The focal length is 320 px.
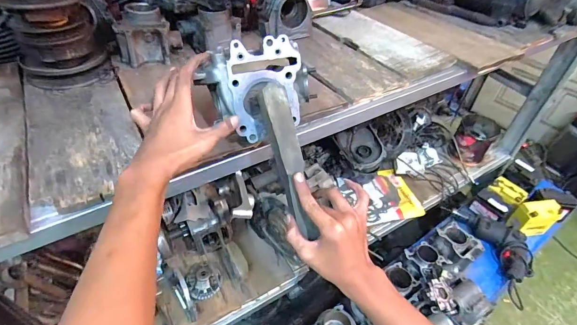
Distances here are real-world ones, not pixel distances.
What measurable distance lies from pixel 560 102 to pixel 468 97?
48.7 centimetres

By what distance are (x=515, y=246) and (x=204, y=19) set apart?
109.2 centimetres

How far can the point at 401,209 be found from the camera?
3.677ft

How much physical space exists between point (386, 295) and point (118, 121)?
471 mm

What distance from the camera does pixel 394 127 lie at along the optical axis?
4.075 ft

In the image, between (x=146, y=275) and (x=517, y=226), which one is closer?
(x=146, y=275)

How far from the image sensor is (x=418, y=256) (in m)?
0.96

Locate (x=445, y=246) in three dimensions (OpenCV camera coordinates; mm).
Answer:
(486, 260, 1004)

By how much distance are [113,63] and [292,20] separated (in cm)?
42.0

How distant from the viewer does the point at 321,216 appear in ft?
1.30

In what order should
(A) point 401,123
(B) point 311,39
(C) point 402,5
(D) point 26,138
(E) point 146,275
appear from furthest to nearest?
(A) point 401,123, (C) point 402,5, (B) point 311,39, (D) point 26,138, (E) point 146,275

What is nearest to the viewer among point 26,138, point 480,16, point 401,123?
point 26,138

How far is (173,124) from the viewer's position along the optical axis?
38.9 centimetres

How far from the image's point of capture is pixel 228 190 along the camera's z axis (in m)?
1.03

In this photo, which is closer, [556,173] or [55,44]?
[55,44]

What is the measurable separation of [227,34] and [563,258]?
1.79 m

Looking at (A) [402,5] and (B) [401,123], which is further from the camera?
(B) [401,123]

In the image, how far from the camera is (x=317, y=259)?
40.1cm

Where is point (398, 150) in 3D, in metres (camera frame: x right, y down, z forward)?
(0.430, -0.046, 1.264)

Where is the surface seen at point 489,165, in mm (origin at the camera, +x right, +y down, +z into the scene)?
(852, 14, 1372)

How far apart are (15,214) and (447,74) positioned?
0.79 m

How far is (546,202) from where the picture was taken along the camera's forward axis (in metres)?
1.02

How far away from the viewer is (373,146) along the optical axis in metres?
1.14
